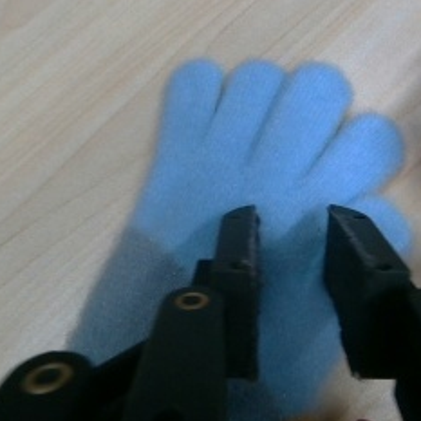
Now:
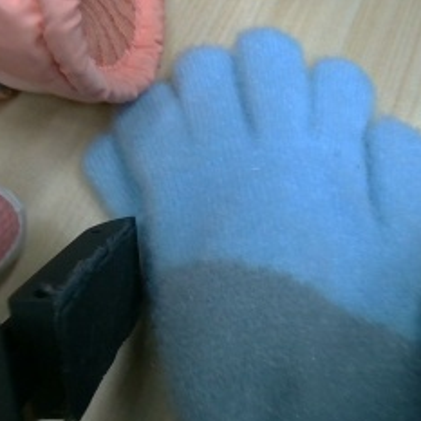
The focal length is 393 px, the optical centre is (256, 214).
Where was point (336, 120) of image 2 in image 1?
moved
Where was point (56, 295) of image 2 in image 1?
on the gripper
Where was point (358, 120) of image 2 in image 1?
moved
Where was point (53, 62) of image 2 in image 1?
out of view
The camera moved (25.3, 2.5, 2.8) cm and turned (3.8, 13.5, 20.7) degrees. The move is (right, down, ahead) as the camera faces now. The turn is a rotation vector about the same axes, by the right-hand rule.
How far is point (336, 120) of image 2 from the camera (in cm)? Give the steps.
In image 1: it moved, so can't triangulate
Estimated depth ≈ 10.2 cm
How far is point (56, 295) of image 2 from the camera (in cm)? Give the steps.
In image 1: it moves with the camera, so can't triangulate
Estimated depth ≈ 5.8 cm
